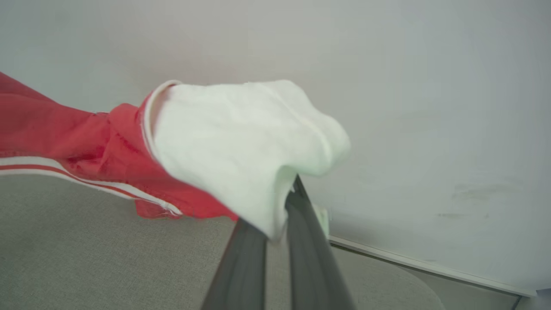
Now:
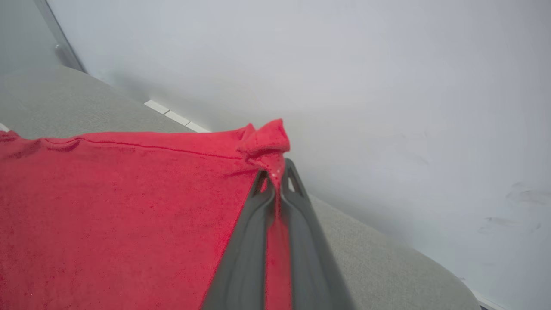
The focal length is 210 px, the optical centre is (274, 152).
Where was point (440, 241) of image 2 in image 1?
[409, 236]
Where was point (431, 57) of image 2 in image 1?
[345, 86]
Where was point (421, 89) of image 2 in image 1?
[345, 116]
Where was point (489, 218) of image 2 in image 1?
[447, 214]
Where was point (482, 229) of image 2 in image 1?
[443, 222]
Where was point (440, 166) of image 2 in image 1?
[387, 179]
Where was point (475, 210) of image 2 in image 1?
[432, 209]
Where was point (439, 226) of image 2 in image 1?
[404, 225]
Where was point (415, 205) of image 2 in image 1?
[376, 212]
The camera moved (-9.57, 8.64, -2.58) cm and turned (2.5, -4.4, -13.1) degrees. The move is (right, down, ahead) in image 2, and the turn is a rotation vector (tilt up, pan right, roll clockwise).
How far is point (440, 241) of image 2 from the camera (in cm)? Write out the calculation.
Same point in image 1: (409, 236)
Lens distortion: too large to triangulate
Depth by eye ~ 50.4 cm
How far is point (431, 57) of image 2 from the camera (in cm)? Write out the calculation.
Same point in image 1: (345, 86)
Lens distortion: small
Corrected for the turn = (345, 86) rotated by (-2.5, 4.4, 13.1) degrees = (375, 114)
Disparity in y = 114 - 57 = 57 px
Pixels from centre = 114 - 152 = -38 px
Depth = (focal length * move down - pixels from centre * move ahead) / disparity = (210 * 8.64 - (-38) * (-2.58)) / 57 = (1814.4 - 98.04) / 57 = 1716.36 / 57 = 30.1 cm
